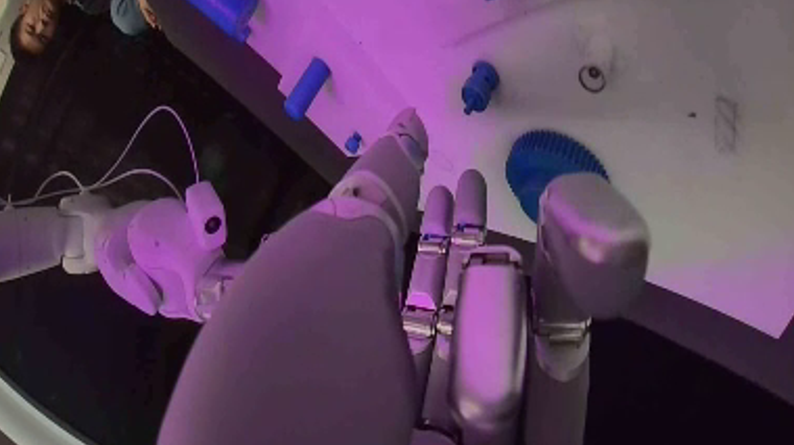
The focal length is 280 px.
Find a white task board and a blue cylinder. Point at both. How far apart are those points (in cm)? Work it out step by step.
White task board: at (377, 3), depth ≈ 11.9 cm
Blue cylinder: at (318, 72), depth ≈ 17.9 cm
Gap in the image plane ≈ 3.8 cm
Depth gap = 17.9 − 11.9 = 6.0 cm
Straight-line distance = √(gap in the image plane² + depth gap²) = √(3.8² + 6.0²) = 7.1 cm
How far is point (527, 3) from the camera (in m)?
0.069
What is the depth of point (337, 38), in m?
0.160
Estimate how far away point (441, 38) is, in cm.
11.4
